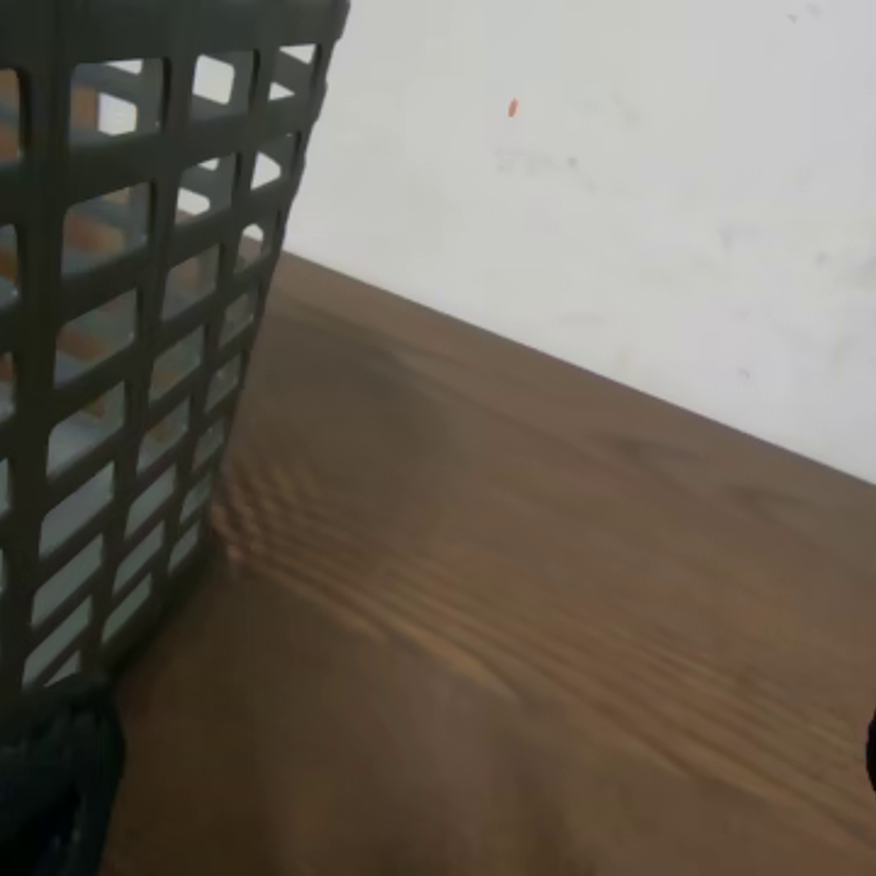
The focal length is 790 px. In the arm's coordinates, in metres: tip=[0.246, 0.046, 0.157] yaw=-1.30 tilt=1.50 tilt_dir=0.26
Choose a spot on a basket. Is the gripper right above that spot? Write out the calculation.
Basket: pixel (6, 166)
Where the gripper would land: below the picture
Error right in the picture ≈ -0.080 m
Error up in the picture ≈ 0.050 m
Picture right, in the arm's axes = (cos(yaw), sin(yaw)) = (cos(-1.30), sin(-1.30)) = (0.267, -0.964)
Picture up, in the arm's axes = (-sin(yaw), cos(yaw)) = (0.964, 0.267)
Move = error right × picture right + error up × picture up = -0.080 × (0.267, -0.964) + 0.050 × (0.964, 0.267) = (0.027, 0.090) m
New position = tip + move = (0.246, 0.046) + (0.027, 0.090) = (0.273, 0.136) m
Length of the move = √(0.027² + 0.090²) = 0.094 m
Lined up (within 0.02 m)? 0.094 ≥ 0.02, so no
